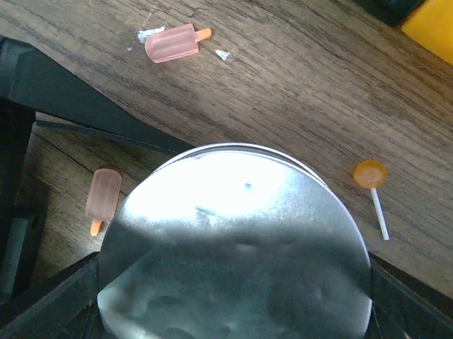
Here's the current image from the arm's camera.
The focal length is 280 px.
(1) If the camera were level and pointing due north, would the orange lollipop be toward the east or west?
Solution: East
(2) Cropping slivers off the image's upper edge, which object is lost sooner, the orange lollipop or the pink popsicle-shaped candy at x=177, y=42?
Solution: The pink popsicle-shaped candy
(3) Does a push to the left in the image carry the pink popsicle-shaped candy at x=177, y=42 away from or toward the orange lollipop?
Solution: Away from
